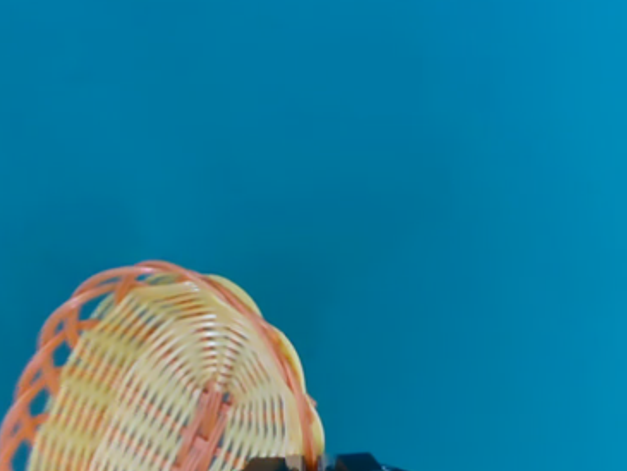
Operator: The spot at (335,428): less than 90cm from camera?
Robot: Yes
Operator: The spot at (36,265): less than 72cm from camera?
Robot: Yes
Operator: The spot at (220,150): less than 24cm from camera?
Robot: No
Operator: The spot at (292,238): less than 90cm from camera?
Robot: Yes
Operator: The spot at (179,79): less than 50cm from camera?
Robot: Yes
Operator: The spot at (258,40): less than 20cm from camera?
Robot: No
